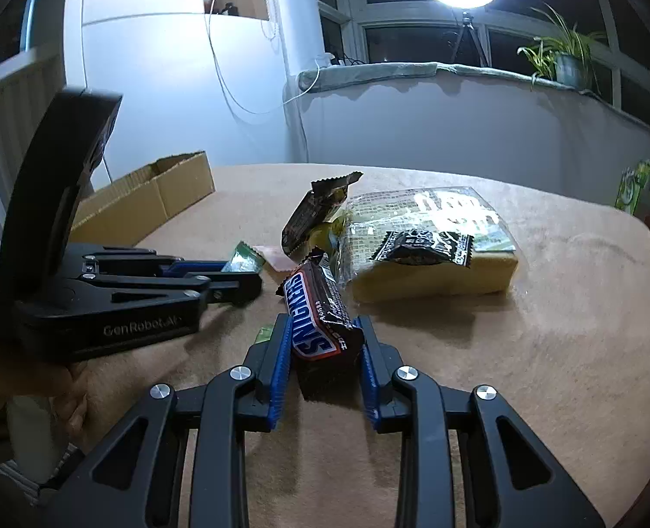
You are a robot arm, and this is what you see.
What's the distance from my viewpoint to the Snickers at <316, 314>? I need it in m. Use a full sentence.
The distance between the lens and the Snickers at <316, 314> is 0.111 meters.
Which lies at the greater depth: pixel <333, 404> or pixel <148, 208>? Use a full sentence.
Checking pixel <333, 404> against pixel <148, 208>, the farther from the camera turns out to be pixel <148, 208>.
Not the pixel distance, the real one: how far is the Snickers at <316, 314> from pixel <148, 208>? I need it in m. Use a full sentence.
A string stretched from the Snickers at <316, 314> to pixel <148, 208> would measure 0.273 meters.
